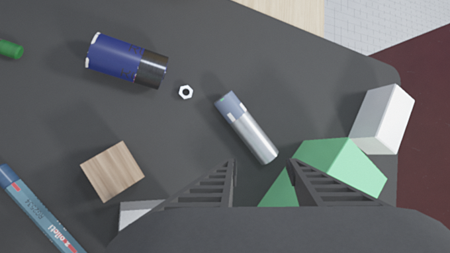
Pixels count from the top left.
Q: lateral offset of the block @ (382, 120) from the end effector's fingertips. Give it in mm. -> Right: 117 mm
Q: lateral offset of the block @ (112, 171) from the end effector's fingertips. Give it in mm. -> Left: 91 mm
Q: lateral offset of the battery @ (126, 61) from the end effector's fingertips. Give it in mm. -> Left: 89 mm
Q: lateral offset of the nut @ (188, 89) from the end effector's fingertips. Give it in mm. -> Left: 54 mm
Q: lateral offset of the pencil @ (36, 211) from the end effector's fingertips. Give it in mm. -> Left: 135 mm
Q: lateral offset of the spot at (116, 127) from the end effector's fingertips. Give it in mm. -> Left: 101 mm
